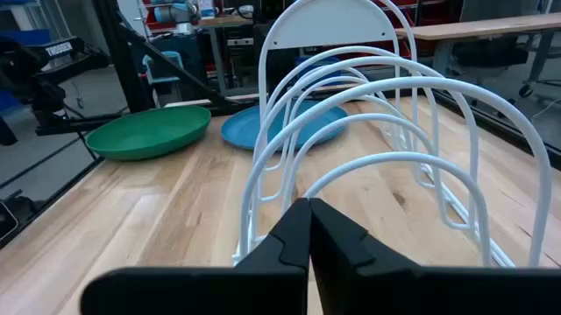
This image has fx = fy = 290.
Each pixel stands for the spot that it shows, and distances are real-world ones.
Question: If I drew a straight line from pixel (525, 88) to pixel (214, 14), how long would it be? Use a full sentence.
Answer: Pixel (525, 88) and pixel (214, 14) are 9.9 ft apart.

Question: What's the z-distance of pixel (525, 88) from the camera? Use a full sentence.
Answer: From the viewpoint of this photo, pixel (525, 88) is 9.0 ft away.

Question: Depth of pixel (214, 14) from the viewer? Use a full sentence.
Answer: The camera is separated from pixel (214, 14) by 7.5 ft.

